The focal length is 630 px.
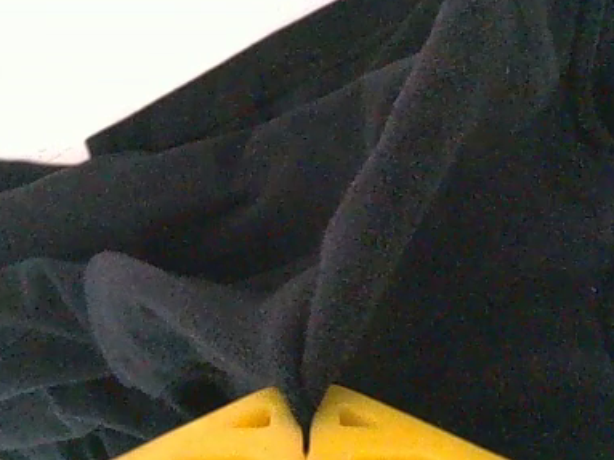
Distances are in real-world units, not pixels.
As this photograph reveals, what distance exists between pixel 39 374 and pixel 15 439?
5.6 cm

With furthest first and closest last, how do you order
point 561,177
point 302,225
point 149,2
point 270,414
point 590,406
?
1. point 149,2
2. point 302,225
3. point 561,177
4. point 590,406
5. point 270,414

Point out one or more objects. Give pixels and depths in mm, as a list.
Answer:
- t-shirt [512,196]: 165 mm

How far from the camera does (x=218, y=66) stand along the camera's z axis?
10.40 inches

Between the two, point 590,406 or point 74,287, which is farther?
point 74,287

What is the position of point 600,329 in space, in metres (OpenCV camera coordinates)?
(0.069, 0.023, 0.152)

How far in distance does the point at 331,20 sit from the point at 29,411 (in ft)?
0.751

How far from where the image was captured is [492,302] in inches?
6.18

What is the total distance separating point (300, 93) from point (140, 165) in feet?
0.249

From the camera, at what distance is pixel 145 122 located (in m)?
0.279

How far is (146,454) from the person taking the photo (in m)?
0.073

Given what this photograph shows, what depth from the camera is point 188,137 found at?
271 millimetres

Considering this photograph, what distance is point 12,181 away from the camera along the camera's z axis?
31.7 centimetres

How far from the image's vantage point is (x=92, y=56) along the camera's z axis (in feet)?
0.965

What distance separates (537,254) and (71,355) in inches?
8.04

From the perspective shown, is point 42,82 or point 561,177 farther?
point 42,82

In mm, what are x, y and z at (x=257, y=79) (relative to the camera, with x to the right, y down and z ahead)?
(-21, -62, 257)

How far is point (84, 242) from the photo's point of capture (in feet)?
0.907
